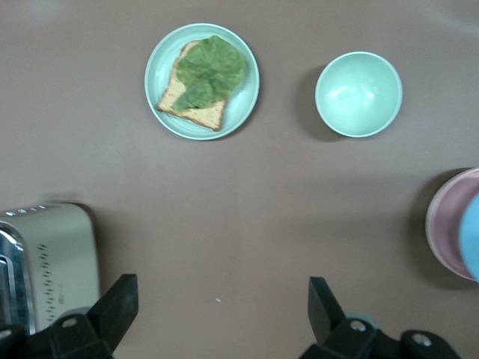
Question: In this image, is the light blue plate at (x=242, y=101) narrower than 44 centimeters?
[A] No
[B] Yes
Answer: B

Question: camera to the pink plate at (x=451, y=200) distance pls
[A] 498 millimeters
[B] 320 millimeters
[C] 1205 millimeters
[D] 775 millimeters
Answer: A

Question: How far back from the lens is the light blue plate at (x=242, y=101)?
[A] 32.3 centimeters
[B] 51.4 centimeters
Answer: B

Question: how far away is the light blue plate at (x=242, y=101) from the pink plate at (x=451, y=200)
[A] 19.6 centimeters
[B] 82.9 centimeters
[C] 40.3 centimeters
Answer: C

